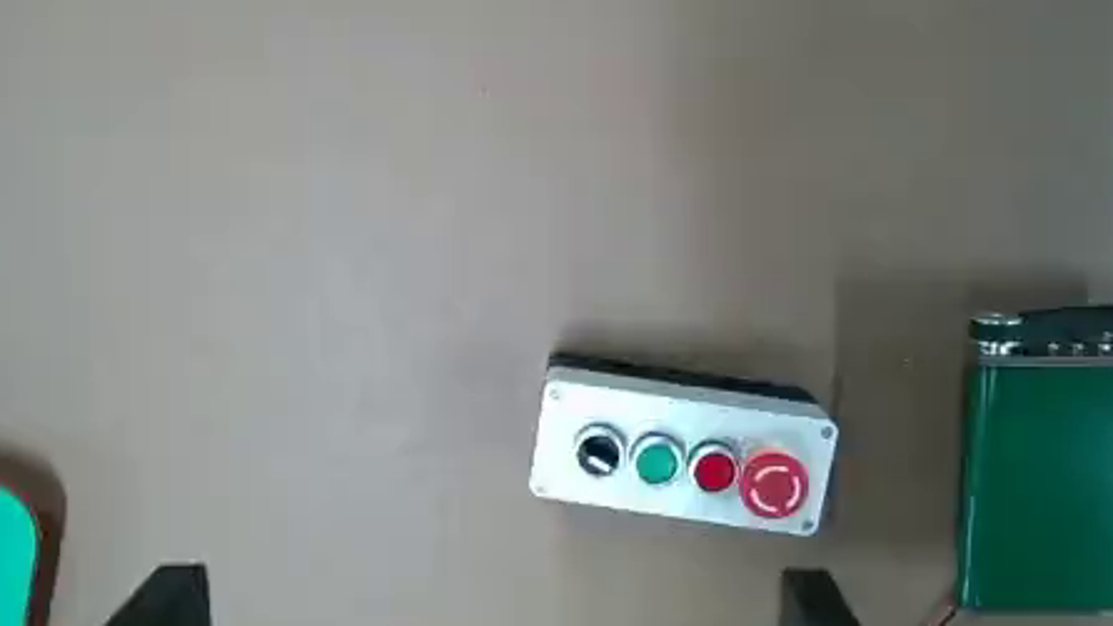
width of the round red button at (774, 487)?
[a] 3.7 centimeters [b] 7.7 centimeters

[a]

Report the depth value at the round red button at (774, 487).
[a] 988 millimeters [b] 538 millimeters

[b]

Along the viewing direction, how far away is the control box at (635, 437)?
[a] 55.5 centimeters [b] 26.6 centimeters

[a]

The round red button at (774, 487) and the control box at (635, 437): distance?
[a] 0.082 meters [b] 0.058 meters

[a]

